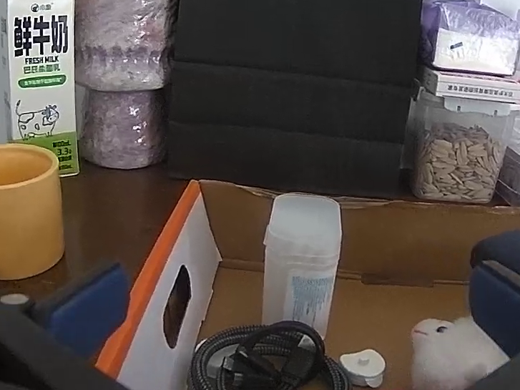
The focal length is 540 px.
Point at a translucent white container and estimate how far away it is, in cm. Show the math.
Location: (302, 266)
Opposite edges: (264, 256), (337, 269)
Size in pixels = sqrt((337 - 264)^2 + (269 - 256)^2) = 74 px
Actual size: about 4.3 cm
Distance from the camera = focal length * actual size / size in pixels = 540 * 4.3 / 74 = 31.4 cm
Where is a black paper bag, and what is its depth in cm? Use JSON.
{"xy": [300, 30], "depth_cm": 54.9}
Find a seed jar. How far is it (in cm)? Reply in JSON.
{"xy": [458, 158], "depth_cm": 57.5}
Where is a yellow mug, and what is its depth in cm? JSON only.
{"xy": [7, 212], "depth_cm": 33.1}
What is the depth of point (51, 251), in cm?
37.1
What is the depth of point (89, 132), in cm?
58.6
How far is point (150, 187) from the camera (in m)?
0.55
